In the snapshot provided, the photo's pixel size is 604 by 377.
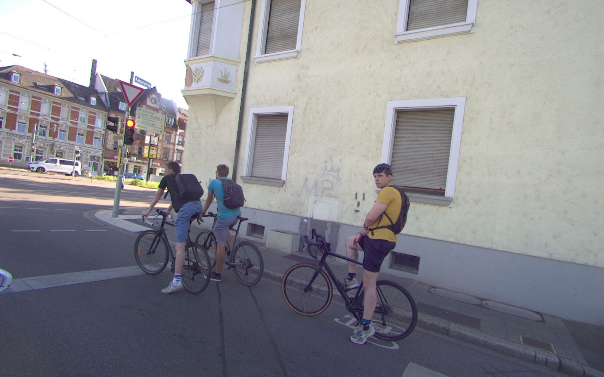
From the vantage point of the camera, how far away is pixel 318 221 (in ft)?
24.6

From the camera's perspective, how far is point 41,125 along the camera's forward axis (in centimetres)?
4696

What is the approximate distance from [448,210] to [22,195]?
15.9 m

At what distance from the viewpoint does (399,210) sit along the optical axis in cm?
344

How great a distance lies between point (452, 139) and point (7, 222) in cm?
1017

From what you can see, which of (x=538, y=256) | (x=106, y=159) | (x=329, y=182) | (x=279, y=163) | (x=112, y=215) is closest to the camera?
(x=538, y=256)

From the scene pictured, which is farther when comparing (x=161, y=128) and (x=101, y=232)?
(x=161, y=128)

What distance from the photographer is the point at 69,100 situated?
49370mm

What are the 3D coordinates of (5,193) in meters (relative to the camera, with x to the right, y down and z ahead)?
(-11.89, -0.12, 12.38)

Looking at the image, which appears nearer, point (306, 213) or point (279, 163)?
point (306, 213)

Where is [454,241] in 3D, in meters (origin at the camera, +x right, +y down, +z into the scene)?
(2.93, 0.82, 6.02)

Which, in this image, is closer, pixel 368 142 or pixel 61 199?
pixel 368 142

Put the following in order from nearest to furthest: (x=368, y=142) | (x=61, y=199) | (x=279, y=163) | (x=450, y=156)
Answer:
(x=450, y=156), (x=368, y=142), (x=279, y=163), (x=61, y=199)

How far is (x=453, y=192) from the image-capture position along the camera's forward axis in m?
6.07

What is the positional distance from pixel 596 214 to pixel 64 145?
2447 inches

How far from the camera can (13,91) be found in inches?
1726

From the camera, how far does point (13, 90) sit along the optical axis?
43807 millimetres

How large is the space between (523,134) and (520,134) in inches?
1.7

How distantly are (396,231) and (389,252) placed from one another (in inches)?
9.4

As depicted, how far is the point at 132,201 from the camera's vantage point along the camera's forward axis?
1706cm

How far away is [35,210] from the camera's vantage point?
951 cm

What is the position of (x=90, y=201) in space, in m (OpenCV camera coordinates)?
(-9.76, 0.19, 14.20)

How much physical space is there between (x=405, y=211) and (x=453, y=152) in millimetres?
3360
